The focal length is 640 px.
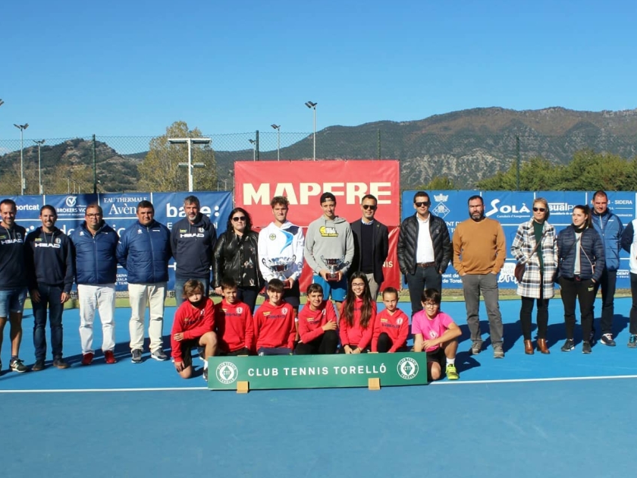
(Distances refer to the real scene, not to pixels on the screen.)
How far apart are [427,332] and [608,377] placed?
6.21 feet

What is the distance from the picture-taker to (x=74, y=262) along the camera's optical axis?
7.34 m

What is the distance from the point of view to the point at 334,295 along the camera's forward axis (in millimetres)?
7439

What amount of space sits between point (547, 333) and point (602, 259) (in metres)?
1.83

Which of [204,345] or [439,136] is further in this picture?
[439,136]

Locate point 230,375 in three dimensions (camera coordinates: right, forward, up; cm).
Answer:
(-83, 611, -129)

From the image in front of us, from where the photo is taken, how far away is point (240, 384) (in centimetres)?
605

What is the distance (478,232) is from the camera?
741 cm

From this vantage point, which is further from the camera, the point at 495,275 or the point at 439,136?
the point at 439,136

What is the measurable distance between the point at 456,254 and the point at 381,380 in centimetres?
226

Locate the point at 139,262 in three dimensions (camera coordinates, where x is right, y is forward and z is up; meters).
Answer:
(-2.08, 7.49, -0.27)

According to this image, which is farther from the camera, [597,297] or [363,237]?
[597,297]

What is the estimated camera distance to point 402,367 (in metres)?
6.18

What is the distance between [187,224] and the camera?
24.7 ft

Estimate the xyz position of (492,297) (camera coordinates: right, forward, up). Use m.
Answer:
(2.03, 7.44, -0.68)

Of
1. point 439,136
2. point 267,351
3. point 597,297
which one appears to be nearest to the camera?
point 267,351

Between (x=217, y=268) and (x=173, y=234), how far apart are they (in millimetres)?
753

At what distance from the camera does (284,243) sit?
7.24m

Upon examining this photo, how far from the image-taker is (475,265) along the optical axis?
7449 mm

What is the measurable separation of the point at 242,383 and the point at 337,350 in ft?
4.14

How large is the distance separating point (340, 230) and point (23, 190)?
17919mm

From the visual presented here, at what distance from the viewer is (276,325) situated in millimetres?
6660

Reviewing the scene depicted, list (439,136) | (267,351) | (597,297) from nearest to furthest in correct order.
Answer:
(267,351)
(597,297)
(439,136)
